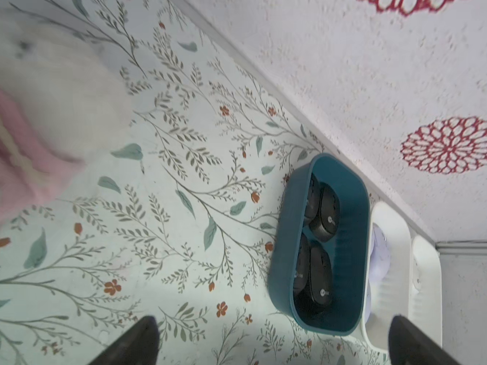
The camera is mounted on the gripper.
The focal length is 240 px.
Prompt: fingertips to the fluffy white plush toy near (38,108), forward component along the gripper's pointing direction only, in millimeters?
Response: About 95 millimeters

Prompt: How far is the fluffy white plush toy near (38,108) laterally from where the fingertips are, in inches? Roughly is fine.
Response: Left 6 inches

